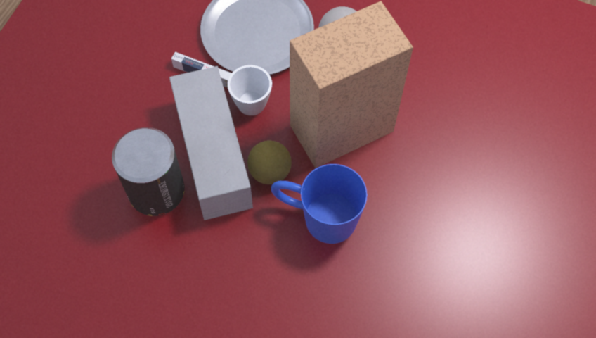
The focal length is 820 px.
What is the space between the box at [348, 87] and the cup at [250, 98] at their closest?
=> 3.4 cm.
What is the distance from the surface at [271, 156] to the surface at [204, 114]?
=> 10.3 cm.
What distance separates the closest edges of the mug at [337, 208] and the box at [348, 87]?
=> 3.5 cm.
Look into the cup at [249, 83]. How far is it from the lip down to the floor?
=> 4.8 cm.
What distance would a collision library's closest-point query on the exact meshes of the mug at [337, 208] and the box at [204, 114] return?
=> 2.5 cm.
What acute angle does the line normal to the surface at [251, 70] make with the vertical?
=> 81 degrees.
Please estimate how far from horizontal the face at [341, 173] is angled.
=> 86 degrees.
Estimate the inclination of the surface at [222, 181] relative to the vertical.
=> 90 degrees.
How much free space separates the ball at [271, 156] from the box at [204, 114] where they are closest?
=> 0.6 cm.
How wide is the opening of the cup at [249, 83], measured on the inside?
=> 5.2 cm.
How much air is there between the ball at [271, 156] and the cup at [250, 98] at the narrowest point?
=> 5.2 cm.
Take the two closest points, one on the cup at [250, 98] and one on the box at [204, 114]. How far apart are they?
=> 0.7 cm.
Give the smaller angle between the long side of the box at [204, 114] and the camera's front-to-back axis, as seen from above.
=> 16 degrees.
